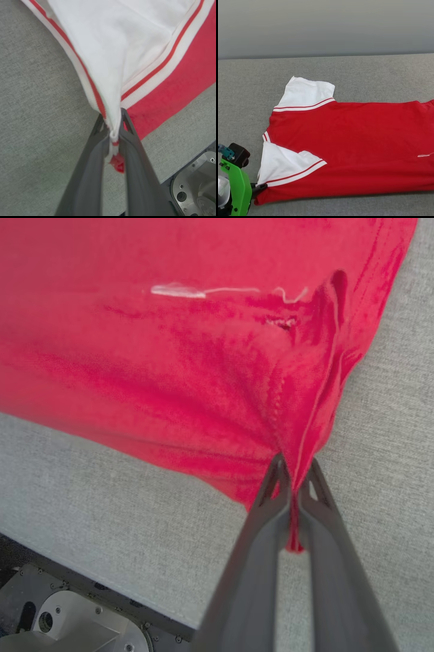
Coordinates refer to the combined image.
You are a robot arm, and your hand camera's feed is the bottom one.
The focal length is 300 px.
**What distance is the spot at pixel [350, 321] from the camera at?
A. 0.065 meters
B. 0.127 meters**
B

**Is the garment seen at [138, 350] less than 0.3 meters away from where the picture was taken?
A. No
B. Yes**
B

